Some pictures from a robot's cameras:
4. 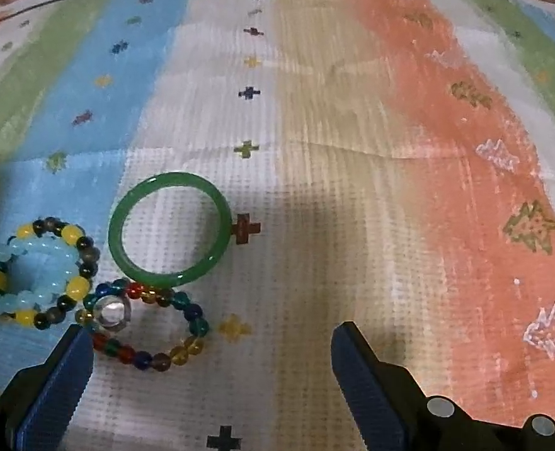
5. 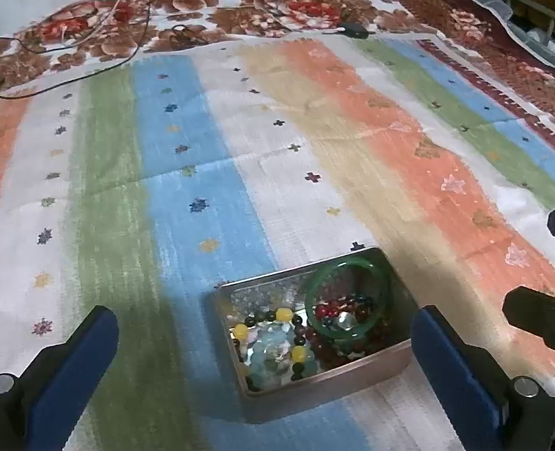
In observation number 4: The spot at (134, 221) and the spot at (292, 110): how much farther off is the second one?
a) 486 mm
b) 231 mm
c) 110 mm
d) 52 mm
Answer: d) 52 mm
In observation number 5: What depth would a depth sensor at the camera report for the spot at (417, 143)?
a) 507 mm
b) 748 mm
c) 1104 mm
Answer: a) 507 mm
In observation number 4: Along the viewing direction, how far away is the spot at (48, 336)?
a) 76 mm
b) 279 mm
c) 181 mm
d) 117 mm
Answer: c) 181 mm
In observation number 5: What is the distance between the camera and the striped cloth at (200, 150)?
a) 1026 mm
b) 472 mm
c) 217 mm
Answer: b) 472 mm
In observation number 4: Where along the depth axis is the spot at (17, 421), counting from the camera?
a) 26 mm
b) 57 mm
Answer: b) 57 mm
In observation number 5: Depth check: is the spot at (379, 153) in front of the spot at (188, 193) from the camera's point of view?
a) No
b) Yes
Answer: a) No
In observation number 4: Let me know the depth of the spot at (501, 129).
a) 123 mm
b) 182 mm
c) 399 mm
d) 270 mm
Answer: d) 270 mm
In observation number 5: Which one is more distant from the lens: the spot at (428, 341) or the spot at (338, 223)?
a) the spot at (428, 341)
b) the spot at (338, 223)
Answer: b) the spot at (338, 223)
